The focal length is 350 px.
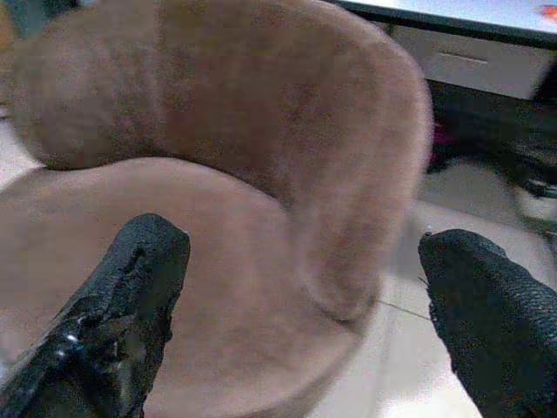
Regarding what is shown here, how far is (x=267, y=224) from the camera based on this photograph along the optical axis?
67.7cm

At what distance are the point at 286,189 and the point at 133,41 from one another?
44.1 cm

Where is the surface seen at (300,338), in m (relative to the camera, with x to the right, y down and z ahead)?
(0.033, 0.196, 0.522)

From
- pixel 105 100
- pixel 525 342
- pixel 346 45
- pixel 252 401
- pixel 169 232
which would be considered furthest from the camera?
pixel 105 100

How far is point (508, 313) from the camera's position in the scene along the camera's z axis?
0.222ft

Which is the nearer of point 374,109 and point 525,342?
point 525,342

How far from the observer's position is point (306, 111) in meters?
0.628

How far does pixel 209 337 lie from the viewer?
49.5 cm

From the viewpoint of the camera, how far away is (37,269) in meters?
0.545

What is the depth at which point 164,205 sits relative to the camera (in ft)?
2.237

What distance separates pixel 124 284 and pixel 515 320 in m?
0.074

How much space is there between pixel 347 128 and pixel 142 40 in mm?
489

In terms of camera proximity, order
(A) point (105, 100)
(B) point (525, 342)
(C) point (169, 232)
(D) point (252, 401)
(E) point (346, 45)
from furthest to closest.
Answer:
1. (A) point (105, 100)
2. (E) point (346, 45)
3. (D) point (252, 401)
4. (C) point (169, 232)
5. (B) point (525, 342)

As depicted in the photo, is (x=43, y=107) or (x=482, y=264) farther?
(x=43, y=107)

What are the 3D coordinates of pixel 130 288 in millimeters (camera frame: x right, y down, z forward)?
(-28, 16, 66)

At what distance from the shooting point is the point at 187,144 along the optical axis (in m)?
0.810

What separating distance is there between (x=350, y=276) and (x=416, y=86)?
30.1 cm

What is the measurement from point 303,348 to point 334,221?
0.193 meters

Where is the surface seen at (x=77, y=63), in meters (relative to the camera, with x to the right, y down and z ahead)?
(-0.401, -0.285, 0.697)

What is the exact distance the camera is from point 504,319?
0.226 ft

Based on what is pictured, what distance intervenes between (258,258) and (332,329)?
168mm

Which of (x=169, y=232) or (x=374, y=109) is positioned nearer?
(x=169, y=232)

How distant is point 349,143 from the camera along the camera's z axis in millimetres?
507
